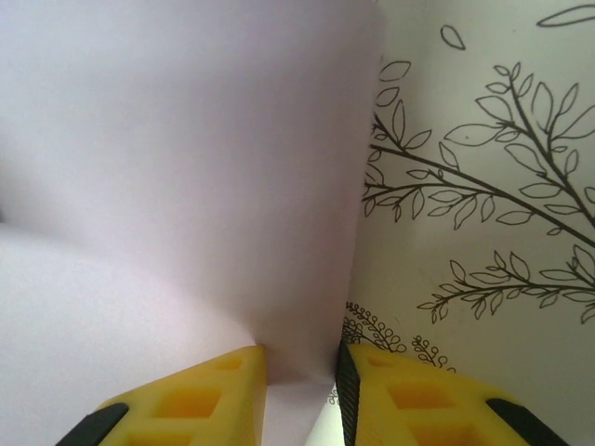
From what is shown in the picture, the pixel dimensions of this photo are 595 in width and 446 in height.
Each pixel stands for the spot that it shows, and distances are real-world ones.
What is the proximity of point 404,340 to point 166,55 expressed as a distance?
0.09 m

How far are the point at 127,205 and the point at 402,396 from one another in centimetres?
8.3

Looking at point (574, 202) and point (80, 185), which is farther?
point (80, 185)

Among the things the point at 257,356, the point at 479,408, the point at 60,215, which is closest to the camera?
the point at 479,408

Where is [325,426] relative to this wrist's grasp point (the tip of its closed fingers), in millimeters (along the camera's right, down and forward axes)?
(6, 22, 9)

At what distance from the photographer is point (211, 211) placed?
9.2 centimetres

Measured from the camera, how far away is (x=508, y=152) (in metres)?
0.07

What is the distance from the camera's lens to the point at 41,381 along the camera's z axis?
5.26 inches

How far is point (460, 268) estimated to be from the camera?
76 millimetres

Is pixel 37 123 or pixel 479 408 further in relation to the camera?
pixel 37 123

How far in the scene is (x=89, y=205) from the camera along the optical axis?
10.2 cm

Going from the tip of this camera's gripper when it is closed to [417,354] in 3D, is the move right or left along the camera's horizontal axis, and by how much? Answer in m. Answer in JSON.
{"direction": "right", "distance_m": 0.026}

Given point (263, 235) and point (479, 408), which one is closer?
point (479, 408)

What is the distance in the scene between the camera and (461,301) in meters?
0.08

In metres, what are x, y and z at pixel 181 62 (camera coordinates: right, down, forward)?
(-0.028, -0.038, 0.086)

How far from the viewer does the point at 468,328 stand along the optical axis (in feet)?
0.26

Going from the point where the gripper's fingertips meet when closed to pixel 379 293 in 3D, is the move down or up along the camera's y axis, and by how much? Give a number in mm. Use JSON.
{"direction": "up", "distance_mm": 19}

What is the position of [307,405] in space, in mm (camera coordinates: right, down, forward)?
(2, 51, 101)

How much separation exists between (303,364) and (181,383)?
1.44 inches

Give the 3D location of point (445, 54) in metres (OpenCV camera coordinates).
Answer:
(0.027, -0.031, 0.067)

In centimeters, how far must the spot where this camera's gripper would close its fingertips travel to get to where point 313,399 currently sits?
1.5

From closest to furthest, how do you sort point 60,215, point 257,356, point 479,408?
point 479,408
point 257,356
point 60,215

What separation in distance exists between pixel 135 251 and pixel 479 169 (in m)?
0.09

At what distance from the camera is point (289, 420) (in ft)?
0.34

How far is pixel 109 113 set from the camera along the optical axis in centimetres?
9.4

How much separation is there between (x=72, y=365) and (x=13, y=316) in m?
0.03

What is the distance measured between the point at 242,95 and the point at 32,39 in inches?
2.36
